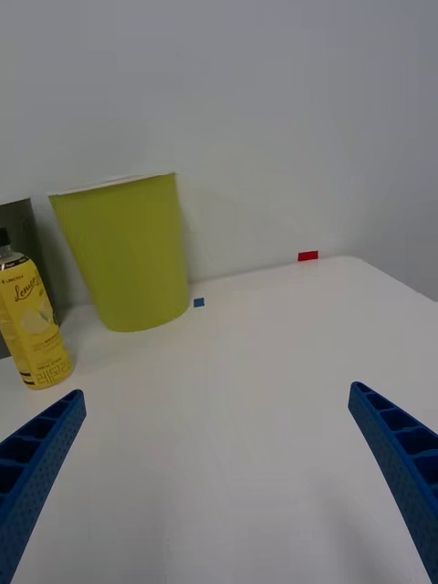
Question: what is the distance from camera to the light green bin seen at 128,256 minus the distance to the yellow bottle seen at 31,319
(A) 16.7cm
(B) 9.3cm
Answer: B

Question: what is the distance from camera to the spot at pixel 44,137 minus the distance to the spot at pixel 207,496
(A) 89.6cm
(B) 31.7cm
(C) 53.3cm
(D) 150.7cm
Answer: B

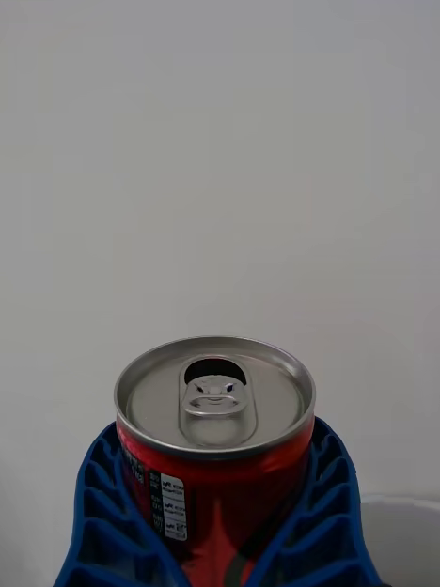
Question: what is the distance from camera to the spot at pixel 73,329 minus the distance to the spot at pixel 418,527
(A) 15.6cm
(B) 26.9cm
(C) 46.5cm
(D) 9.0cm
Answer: D

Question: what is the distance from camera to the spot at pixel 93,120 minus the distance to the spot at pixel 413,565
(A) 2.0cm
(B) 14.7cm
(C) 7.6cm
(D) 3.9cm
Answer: C

